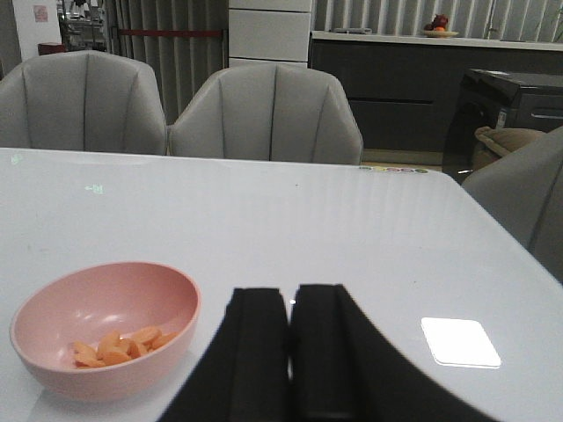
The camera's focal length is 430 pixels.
The distance between the lens and the surface at (104,147) is 1174 mm.
The 3D distance between the surface at (450,351) and the surface at (192,280) comes to 240 mm.
Taking depth into account, the surface at (68,201) and the surface at (444,400) are 685 mm apart.
Between the surface at (206,129) and the surface at (104,147), the distance is 292 mm.
For the surface at (444,400) versus the surface at (91,166), the deeper object is the surface at (91,166).
Of the surface at (68,201) and the surface at (450,351), the more remote from the camera is the surface at (68,201).
